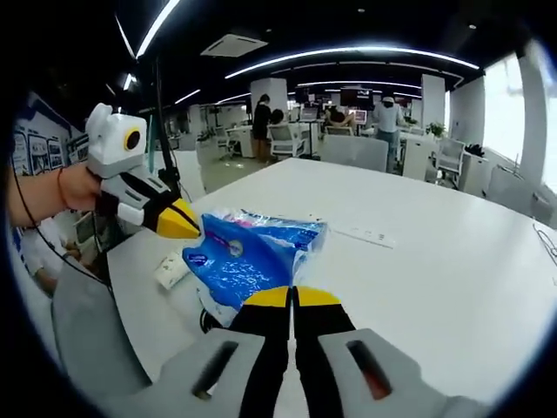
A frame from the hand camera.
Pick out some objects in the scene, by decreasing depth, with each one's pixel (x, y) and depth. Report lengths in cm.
1. white office chair: [227, 143], 447.4 cm
2. computer monitor: [308, 114], 333.0 cm
3. computer monitor: [360, 118], 284.2 cm
4. white office chair: [284, 142], 283.8 cm
5. computer monitor: [362, 98], 266.7 cm
6. white office chair: [329, 130], 243.9 cm
7. white office chair: [368, 153], 103.3 cm
8. white power strip: [353, 232], 48.5 cm
9. black cable: [207, 321], 25.7 cm

